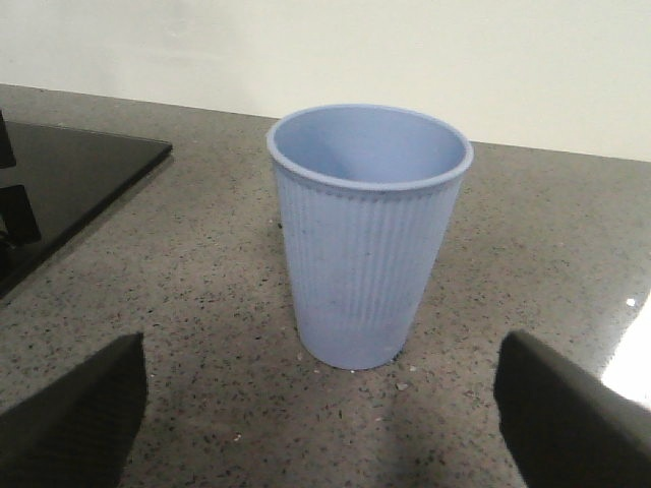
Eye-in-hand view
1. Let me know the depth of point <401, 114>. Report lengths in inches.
8.9 in
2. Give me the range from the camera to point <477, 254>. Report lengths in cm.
32.6 cm
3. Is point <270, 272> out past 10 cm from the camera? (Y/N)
Y
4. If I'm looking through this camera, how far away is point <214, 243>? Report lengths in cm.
32.4 cm
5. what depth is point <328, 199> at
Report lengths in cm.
17.3 cm
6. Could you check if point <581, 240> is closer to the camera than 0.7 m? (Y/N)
Y
